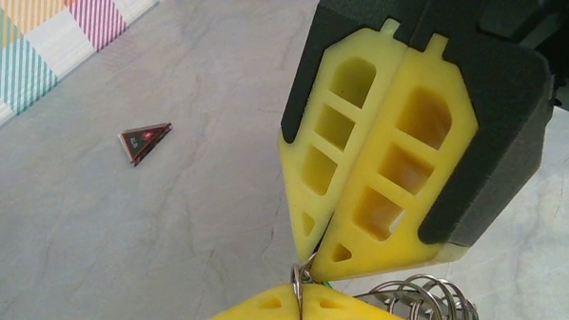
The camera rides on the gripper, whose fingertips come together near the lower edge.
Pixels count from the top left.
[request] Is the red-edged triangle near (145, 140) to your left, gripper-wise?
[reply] Yes.
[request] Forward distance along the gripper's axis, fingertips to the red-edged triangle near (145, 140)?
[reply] About 33.9 cm.
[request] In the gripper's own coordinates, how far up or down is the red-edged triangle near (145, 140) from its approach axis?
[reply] Down 9.5 cm.
